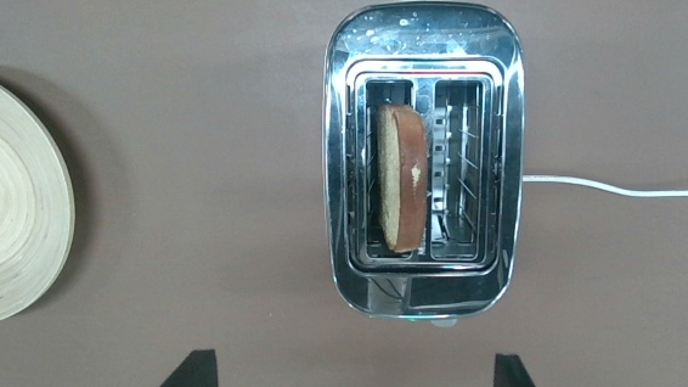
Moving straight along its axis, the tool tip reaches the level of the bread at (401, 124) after 0.159 metres.
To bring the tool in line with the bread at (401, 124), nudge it right.
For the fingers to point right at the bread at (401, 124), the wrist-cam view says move up.
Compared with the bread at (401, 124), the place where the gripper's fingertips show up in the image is lower.
